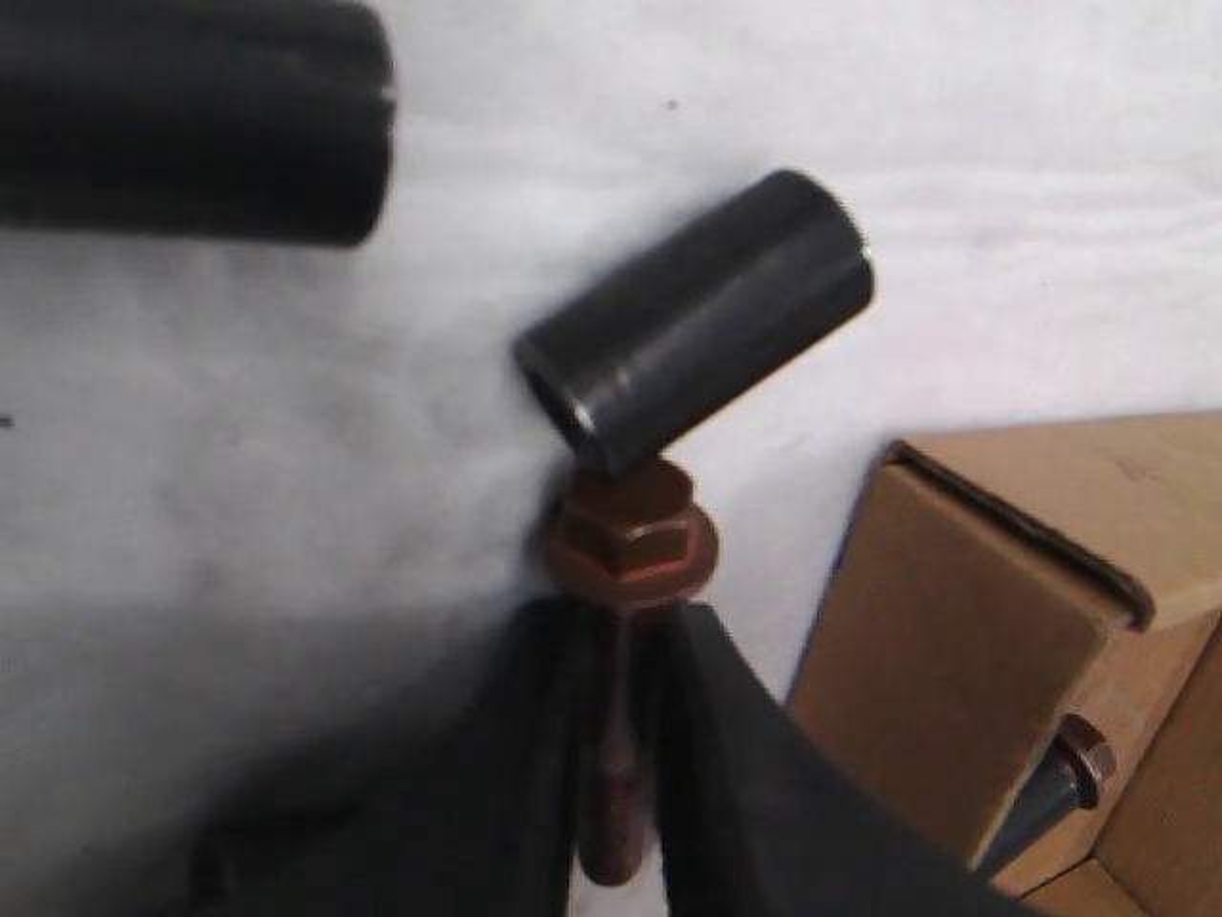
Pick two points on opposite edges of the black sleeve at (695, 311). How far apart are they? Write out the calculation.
True span ≈ 1.7 cm
Opposite edges: (651, 247), (749, 388)
Span in pixels = √((749 - 651)² + (388 - 247)²) = 172 px
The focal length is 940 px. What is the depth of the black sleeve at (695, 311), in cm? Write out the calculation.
Distance = focal length × true span / span in pixels = 940 × 1.7 / 172 = 9.3 cm
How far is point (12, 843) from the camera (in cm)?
9.1
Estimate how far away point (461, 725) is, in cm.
8.6
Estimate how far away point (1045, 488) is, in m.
0.125
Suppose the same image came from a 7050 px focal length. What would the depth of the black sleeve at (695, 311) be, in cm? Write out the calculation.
Distance = focal length × true span / span in pixels = 7050 × 1.7 / 172 = 69.7 cm
